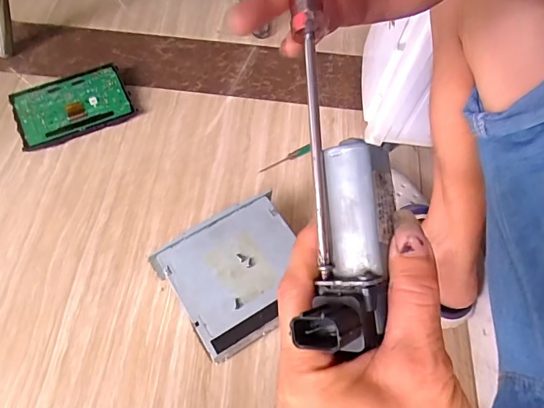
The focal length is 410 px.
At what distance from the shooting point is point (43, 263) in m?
0.601

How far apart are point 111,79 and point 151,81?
79mm

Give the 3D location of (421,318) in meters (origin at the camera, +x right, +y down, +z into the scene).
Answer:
(0.062, 0.048, 0.180)

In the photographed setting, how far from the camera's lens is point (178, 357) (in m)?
0.568

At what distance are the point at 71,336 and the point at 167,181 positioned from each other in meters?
0.265

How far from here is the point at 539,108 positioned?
0.378 metres

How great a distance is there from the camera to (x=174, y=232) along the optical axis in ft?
2.191

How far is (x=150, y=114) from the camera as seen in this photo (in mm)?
713

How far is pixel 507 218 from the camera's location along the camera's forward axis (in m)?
0.393

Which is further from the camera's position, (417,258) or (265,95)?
(265,95)

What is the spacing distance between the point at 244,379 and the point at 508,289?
348 mm

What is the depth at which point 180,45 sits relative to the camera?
2.461 ft

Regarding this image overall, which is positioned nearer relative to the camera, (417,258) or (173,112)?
(417,258)

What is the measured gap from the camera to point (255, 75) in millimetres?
751

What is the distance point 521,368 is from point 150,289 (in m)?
0.466

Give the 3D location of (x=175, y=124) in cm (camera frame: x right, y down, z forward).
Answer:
(-17.2, -14.0, 72.5)

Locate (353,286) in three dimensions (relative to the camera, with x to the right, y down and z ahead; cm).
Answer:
(3.5, 3.6, 18.5)

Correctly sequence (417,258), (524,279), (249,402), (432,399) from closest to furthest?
(432,399), (417,258), (524,279), (249,402)

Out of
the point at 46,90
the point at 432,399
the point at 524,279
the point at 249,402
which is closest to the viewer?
the point at 432,399

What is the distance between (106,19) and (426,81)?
1.904ft

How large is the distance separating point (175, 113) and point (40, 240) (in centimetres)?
30.5

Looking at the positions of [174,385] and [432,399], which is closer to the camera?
[432,399]

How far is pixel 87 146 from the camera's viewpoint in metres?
0.690
